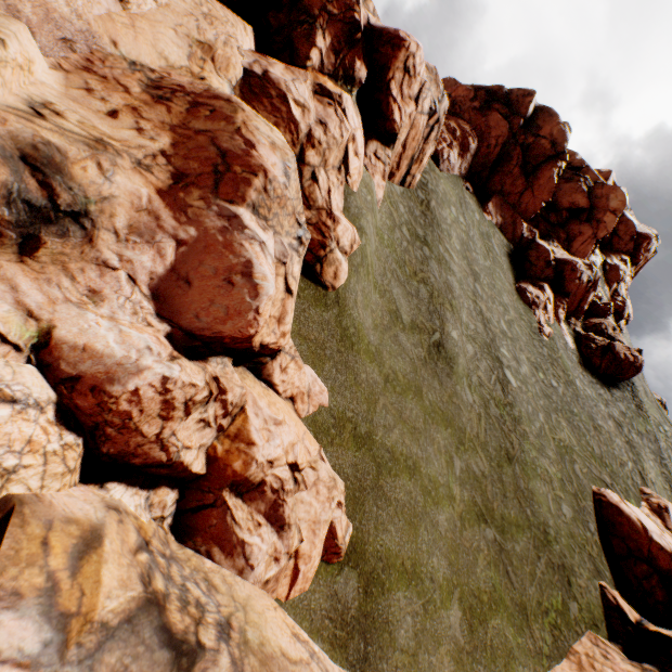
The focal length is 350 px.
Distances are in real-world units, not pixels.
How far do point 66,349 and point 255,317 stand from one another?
114 inches

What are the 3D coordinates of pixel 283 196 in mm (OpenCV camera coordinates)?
(-1206, -3192, 7933)

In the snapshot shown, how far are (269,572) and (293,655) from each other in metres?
2.08

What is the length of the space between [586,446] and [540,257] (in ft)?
64.9

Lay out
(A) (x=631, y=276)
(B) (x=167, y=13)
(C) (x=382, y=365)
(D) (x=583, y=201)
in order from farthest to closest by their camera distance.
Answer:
(A) (x=631, y=276) → (D) (x=583, y=201) → (C) (x=382, y=365) → (B) (x=167, y=13)

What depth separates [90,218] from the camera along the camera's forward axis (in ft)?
19.2

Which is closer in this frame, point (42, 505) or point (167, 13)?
point (42, 505)

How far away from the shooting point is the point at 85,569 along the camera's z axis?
4.23 metres

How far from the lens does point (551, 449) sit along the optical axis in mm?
24004

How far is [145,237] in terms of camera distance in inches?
248

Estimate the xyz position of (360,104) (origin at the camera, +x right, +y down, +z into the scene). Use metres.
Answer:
(1.26, -12.00, 17.91)

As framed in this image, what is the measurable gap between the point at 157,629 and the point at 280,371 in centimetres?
589

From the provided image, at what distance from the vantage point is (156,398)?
5707mm

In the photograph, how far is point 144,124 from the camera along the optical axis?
7091 mm

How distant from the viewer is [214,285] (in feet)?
21.6

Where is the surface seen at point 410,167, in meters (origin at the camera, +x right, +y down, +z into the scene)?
(4.70, -10.67, 21.89)

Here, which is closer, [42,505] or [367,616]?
[42,505]

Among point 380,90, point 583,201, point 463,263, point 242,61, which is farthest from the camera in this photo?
point 583,201

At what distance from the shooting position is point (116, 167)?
6.24 meters

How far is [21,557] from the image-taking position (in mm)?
3820

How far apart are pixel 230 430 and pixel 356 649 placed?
7.45m

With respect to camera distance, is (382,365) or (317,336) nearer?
(317,336)

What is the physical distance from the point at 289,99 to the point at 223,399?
34.7 ft
